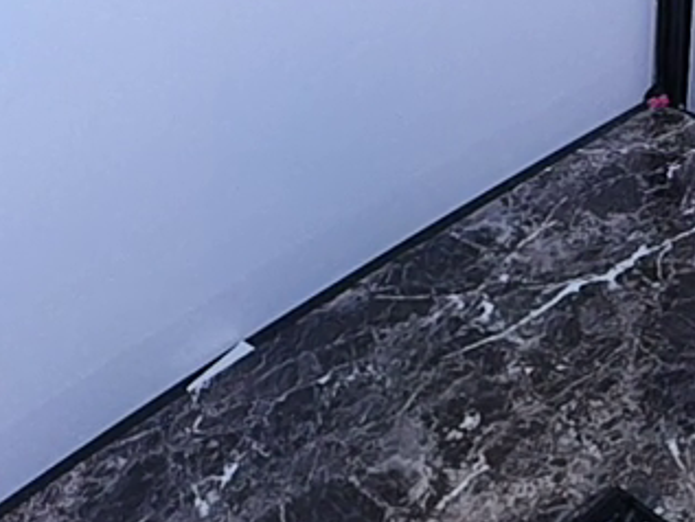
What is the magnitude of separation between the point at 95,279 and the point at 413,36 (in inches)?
11.90

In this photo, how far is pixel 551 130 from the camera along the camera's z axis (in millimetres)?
726

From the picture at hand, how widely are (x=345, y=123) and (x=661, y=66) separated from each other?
1.421 feet

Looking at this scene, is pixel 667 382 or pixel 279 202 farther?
pixel 279 202

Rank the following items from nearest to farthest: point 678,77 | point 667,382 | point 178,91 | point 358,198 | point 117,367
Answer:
point 667,382 < point 178,91 < point 117,367 < point 358,198 < point 678,77

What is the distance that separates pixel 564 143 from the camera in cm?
74.7

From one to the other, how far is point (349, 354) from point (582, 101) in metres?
0.39

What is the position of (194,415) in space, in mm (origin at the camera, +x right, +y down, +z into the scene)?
(-109, 106, 513)

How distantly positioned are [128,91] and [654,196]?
43.9 cm

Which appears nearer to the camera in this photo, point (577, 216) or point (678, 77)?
point (577, 216)

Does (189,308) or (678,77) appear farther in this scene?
(678,77)

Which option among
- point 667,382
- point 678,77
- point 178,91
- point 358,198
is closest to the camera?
point 667,382

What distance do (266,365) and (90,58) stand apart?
0.807ft

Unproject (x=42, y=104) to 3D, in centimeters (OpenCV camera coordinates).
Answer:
(-18.7, -9.7, 43.1)

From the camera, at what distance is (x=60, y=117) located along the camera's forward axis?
17.36 inches

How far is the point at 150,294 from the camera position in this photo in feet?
1.73

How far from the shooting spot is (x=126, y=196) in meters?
0.49

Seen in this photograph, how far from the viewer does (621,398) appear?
0.45 metres

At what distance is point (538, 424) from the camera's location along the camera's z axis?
17.64 inches

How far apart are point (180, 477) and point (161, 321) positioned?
12.1cm

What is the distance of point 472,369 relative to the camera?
0.50 m

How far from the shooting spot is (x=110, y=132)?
465 millimetres

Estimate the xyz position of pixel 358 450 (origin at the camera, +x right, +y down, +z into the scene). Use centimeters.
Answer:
(0.6, 11.8, 46.1)
